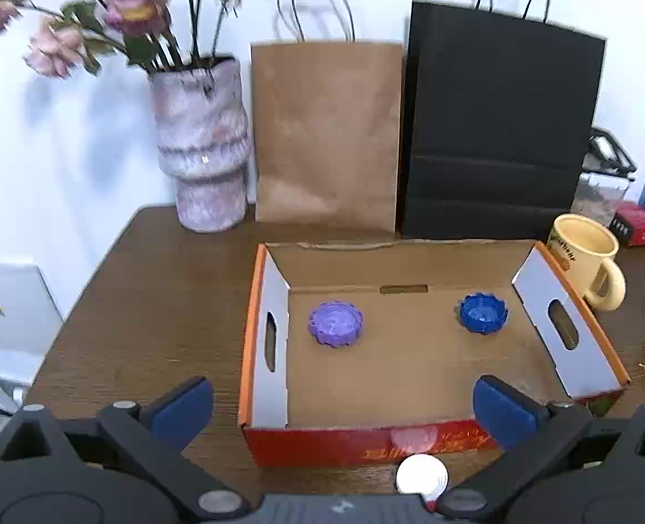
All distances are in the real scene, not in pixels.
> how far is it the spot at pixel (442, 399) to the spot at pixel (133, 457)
34.7 centimetres
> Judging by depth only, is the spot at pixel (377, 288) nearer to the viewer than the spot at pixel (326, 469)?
no
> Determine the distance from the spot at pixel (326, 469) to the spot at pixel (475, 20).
50.1 centimetres
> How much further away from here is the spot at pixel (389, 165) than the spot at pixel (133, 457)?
48.6 centimetres
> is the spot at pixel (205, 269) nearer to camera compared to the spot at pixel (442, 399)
no
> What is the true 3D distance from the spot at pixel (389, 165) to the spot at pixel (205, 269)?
28.3 centimetres
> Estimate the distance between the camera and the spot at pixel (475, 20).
41.2 centimetres
